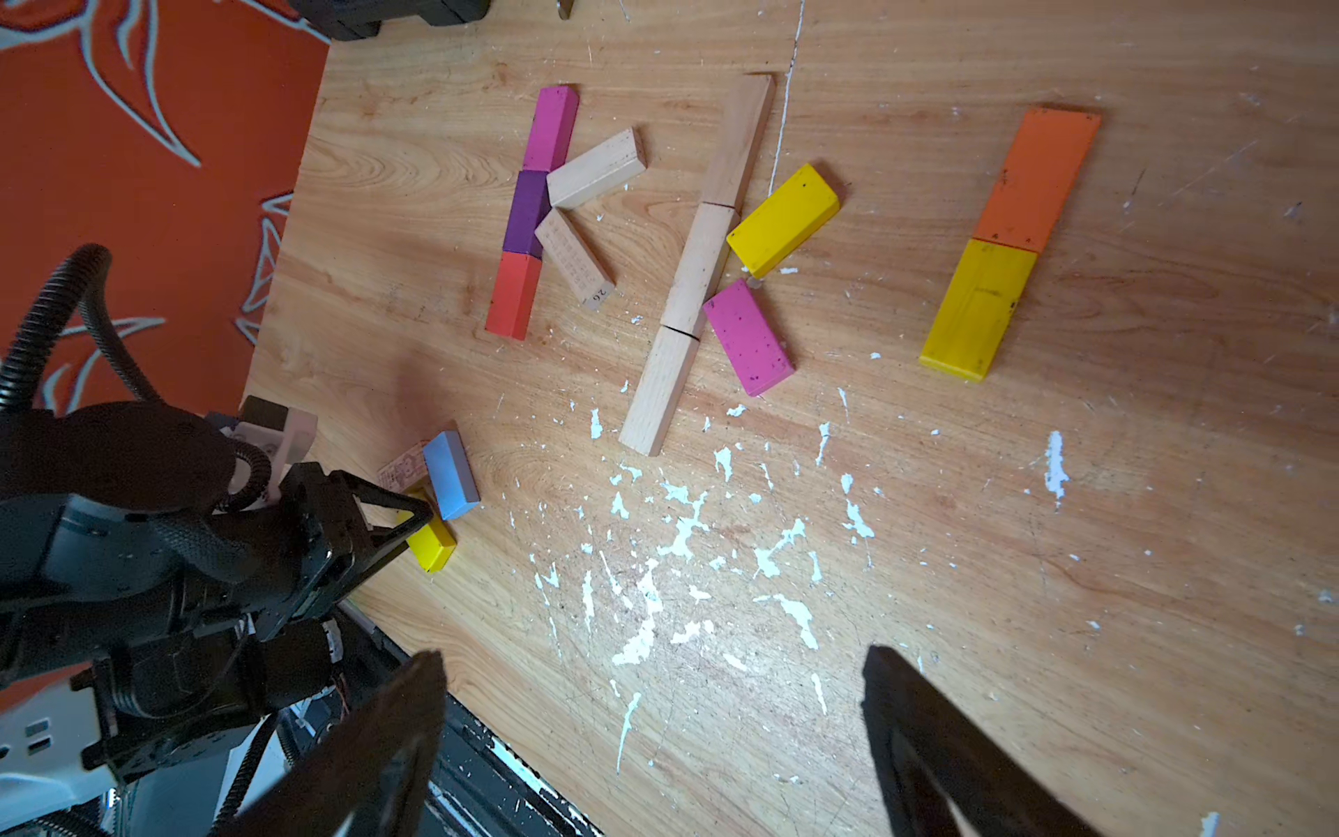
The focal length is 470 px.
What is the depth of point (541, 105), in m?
0.362
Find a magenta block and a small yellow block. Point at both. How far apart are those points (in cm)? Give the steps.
Magenta block: at (760, 361), depth ≈ 27.0 cm
Small yellow block: at (802, 204), depth ≈ 26.7 cm
Difference across the image ≈ 8.6 cm
Depth difference = 27.0 - 26.7 = 0.3 cm
Total distance = sqrt(difference across the image^2 + depth difference^2) = sqrt(8.6^2 + 0.3^2) = 8.6 cm
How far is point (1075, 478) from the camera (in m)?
0.215
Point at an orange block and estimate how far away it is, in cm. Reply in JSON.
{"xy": [1053, 141], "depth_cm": 21.7}
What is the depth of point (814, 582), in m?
0.261
